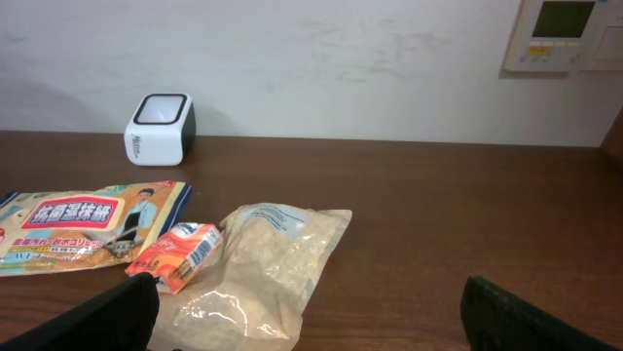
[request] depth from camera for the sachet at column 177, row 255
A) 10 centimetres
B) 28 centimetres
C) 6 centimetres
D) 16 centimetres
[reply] B)
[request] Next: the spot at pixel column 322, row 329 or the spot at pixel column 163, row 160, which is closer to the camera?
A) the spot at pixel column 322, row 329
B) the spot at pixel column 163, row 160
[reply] A)
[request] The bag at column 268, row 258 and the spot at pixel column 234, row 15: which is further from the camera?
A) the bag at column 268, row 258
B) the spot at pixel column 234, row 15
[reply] B)
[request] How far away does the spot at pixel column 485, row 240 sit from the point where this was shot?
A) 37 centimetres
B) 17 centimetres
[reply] A)
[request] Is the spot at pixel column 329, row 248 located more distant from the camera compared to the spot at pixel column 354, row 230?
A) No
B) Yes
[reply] A)
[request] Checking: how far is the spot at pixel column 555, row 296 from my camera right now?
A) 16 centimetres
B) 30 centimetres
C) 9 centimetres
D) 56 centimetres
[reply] B)
